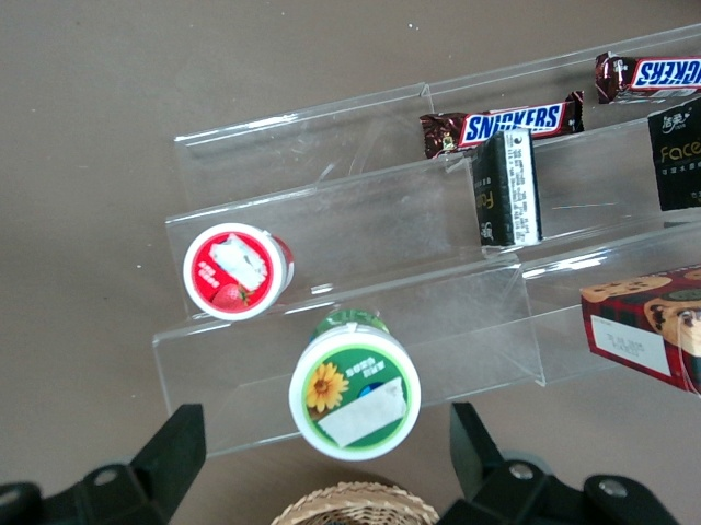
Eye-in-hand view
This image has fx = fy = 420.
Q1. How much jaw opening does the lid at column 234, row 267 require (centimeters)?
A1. 5.7 centimeters

